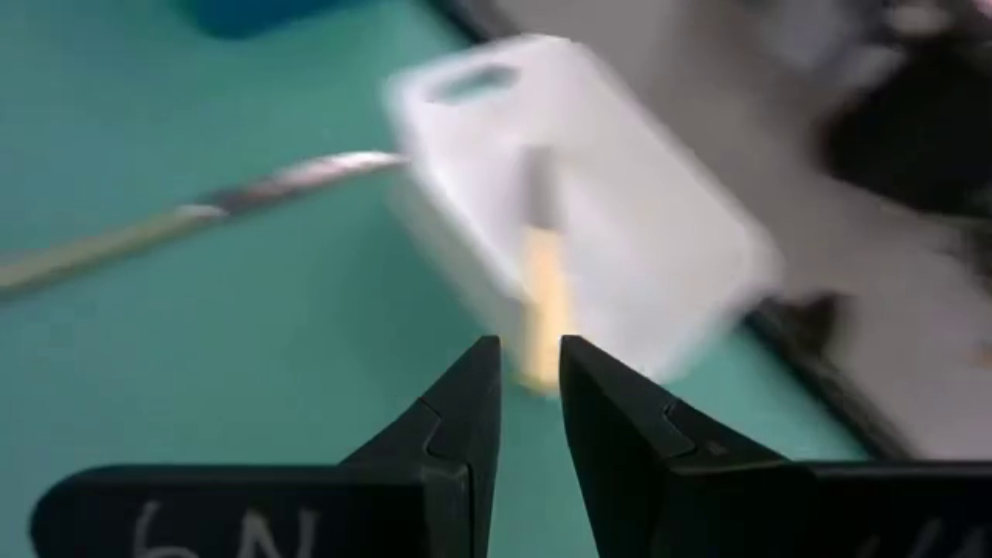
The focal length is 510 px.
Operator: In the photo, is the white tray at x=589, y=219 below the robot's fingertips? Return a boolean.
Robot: False
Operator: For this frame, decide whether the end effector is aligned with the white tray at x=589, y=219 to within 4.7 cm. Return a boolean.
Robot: False
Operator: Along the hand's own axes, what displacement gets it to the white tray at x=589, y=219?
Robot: Right 5.8 cm / down 3.0 cm / forward 25.2 cm
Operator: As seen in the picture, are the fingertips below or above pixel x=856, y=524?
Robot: Above
